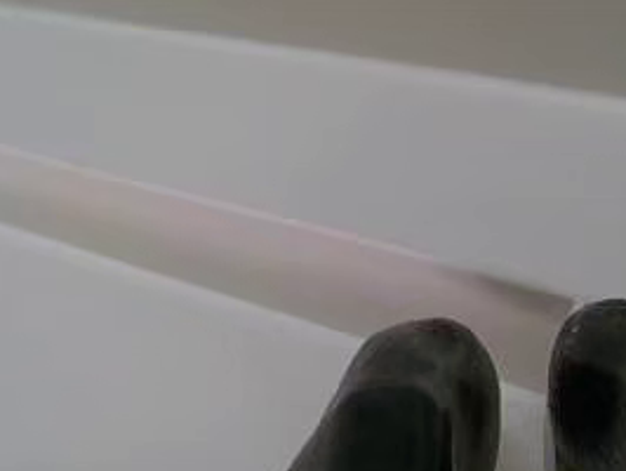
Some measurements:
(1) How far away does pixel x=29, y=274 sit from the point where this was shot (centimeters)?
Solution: Roughly 20.7 centimeters.
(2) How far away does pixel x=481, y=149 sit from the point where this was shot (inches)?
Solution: Roughly 6.7 inches.
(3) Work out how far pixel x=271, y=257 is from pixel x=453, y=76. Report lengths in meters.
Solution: Roughly 0.050 meters.
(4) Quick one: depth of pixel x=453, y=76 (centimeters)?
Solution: Roughly 18.0 centimeters.
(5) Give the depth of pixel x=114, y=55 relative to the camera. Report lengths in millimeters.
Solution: Roughly 236 millimeters.
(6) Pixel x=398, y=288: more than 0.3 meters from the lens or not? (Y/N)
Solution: N.
